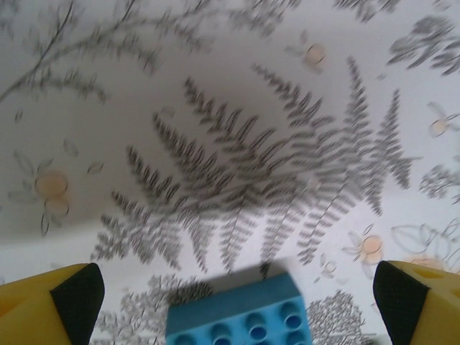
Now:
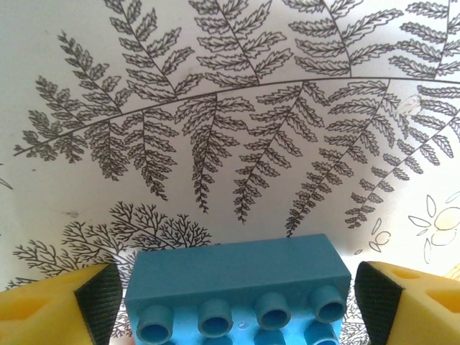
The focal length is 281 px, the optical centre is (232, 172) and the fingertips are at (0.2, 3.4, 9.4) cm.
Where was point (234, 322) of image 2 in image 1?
[233, 340]
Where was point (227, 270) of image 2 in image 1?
[225, 308]
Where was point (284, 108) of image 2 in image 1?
[238, 202]
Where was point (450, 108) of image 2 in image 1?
[339, 180]
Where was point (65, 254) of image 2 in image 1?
[122, 317]
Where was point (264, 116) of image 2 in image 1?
[227, 209]
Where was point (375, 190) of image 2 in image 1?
[312, 236]
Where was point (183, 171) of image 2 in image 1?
[188, 250]
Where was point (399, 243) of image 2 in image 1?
[343, 268]
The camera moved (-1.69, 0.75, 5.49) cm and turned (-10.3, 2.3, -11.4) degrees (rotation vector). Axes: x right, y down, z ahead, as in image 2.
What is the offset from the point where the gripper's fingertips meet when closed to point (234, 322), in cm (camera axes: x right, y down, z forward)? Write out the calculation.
Same point in image 1: (233, 340)
Lens distortion: small
With the camera's turn undone = (233, 340) rotated by (10.3, -2.3, 11.4) degrees = (196, 274)
Shift in y = 274 − 322 = -48 px
Pixels from centre = 274 − 172 = 102 px
Depth = (focal length × move down − pixels from centre × move ahead) / shift = (281 × 0.75 − 102 × 5.49) / (-48) = (210.75 − 559.98) / (-48) = -349.23 / (-48) = 7.3 cm
Right of the camera = (x − centre x) × depth / focal length = (234 − 232) × 7.3 / 281 = 0.1 cm
Down from the camera = (y − centre y) × depth / focal length = (322 − 172) × 7.3 / 281 = 3.9 cm
From the fingertips = (right, down, depth) − fingertips = (0.1, 3.9, 7.3) − (0.2, 3.4, 9.4) = (-0.1, 0.5, -2.1) cm
Is that point where the fingertips would close? yes
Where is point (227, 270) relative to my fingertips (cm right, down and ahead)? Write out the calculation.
Same point in image 1: (225, 308)
Lens distortion: small
With the camera's turn undone = (225, 308) rotated by (10.3, -2.3, 11.4) degrees = (194, 246)
Shift in x = 194 − 227 = -33 px
Pixels from centre = 194 − 232 = -38 px
Depth = (focal length × move right − pixels from centre × move ahead) / shift = (281 × (-1.69) − (-38) × 5.49) / (-33) = (-474.89 − (-208.62)) / (-33) = -266.27 / (-33) = 8.1 cm
Right of the camera = (x − centre x) × depth / focal length = (227 − 232) × 8.1 / 281 = -0.1 cm
Down from the camera = (y − centre y) × depth / focal length = (270 − 172) × 8.1 / 281 = 2.8 cm
From the fingertips = (right, down, depth) − fingertips = (-0.1, 2.8, 8.1) − (0.2, 3.4, 9.4) = (-0.3, -0.6, -1.3) cm
Is that point where the fingertips would close? maybe
